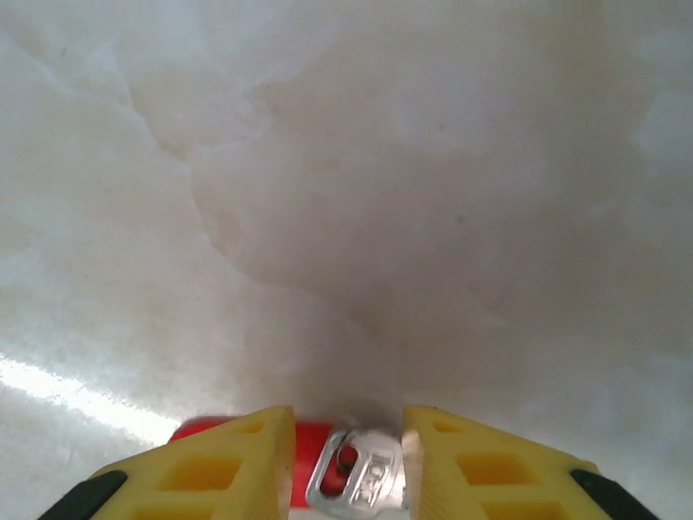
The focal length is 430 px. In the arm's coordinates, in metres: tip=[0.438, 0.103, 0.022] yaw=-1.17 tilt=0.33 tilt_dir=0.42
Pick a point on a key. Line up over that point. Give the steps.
Key: pixel (352, 475)
Where the gripper would land: (349, 401)
Error right in the image ≈ 0.001 m
Error up in the image ≈ -0.018 m
Image right, in the arm's axes = (cos(yaw), sin(yaw)) = (cos(-1.17), sin(-1.17)) = (0.390, -0.921)
Image up, in the arm's axes = (-sin(yaw), cos(yaw)) = (0.921, 0.390)
Move = error right × image right + error up × image up = 0.001 × (0.390, -0.921) + (-0.018) × (0.921, 0.390) = (-0.016, -0.008) m
New position = tip + move = (0.438, 0.103) + (-0.016, -0.008) = (0.422, 0.095) m
Length of the move = √((-0.016)² + (-0.008)²) = 0.018 m
Already lined up (within 0.02 m)? 0.018 < 0.02, so yes
